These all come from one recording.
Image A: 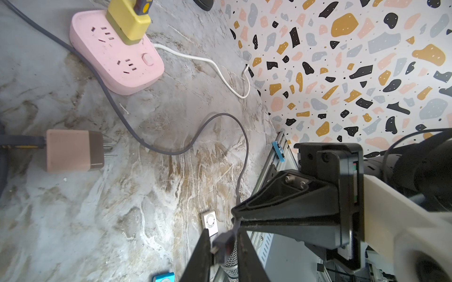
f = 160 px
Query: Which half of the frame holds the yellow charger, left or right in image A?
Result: Left.
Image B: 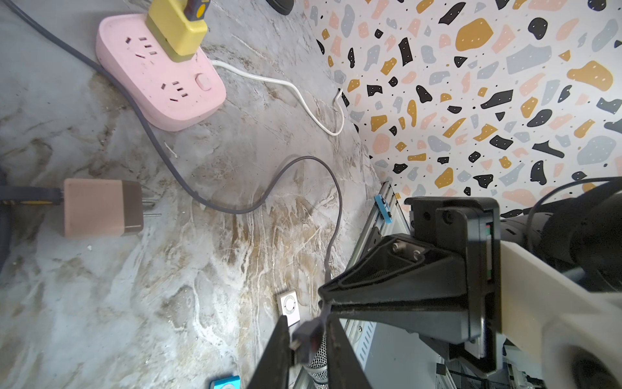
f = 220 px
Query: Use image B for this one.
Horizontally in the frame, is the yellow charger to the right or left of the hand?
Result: Left.
